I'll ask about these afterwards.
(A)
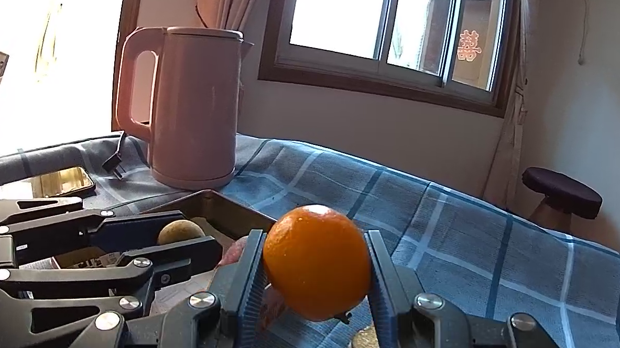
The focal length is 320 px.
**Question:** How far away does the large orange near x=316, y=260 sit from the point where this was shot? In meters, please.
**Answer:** 0.092 m

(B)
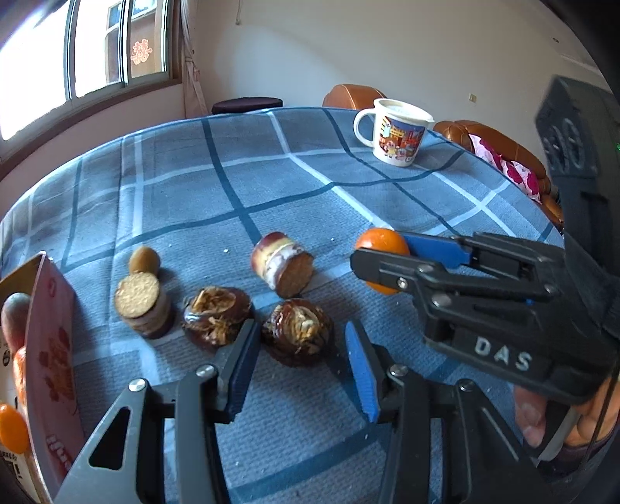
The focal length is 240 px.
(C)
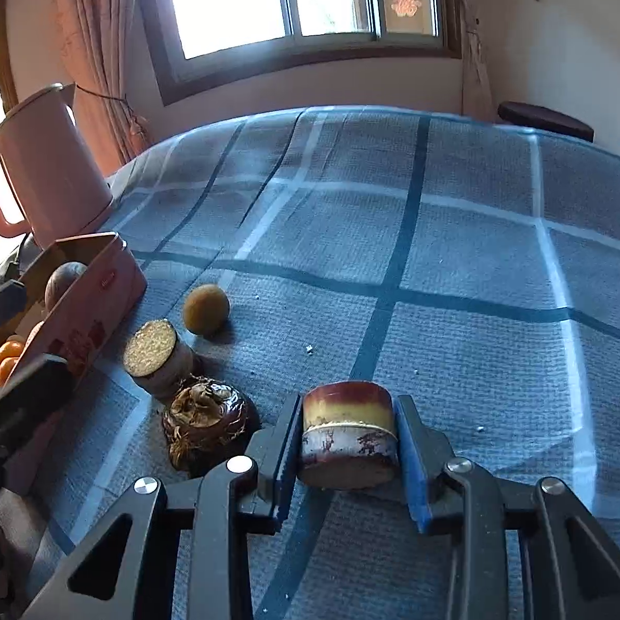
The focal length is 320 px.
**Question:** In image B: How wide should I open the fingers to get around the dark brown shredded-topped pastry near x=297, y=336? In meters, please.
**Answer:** 0.034 m

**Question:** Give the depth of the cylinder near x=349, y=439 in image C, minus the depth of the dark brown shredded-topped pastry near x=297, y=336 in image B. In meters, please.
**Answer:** -0.022 m

